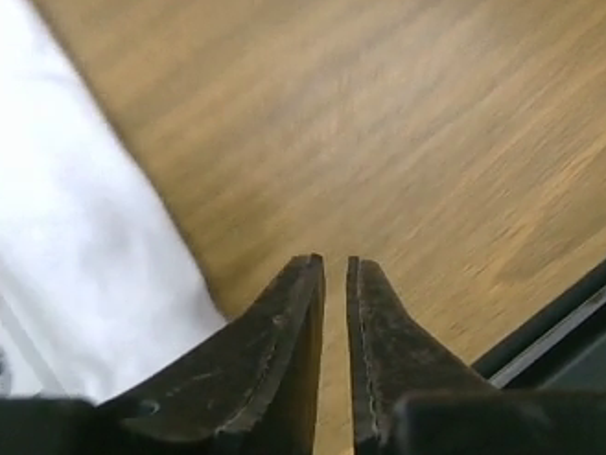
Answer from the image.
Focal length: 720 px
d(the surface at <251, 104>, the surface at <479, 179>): 7 centimetres
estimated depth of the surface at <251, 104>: 17 centimetres
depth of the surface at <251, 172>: 18 centimetres
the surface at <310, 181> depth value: 18 centimetres
